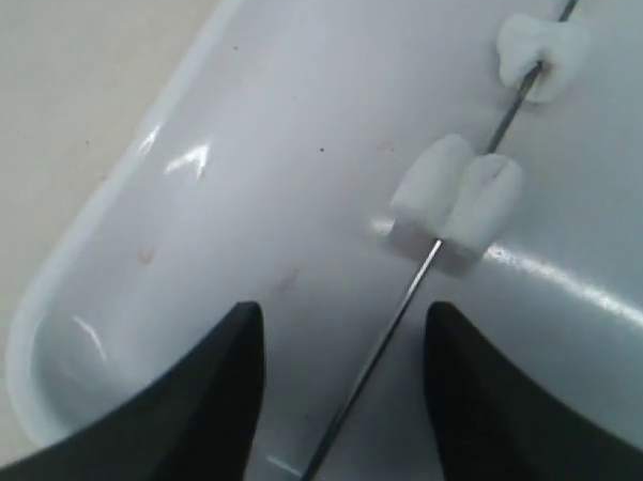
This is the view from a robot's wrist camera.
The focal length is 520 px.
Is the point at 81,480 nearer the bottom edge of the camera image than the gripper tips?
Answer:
Yes.
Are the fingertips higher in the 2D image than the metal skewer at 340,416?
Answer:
Yes.
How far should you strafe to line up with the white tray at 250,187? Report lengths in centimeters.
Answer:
Approximately 3 cm left.
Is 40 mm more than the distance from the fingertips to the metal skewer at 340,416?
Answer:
Yes.
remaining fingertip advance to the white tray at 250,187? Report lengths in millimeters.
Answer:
35 mm ahead.
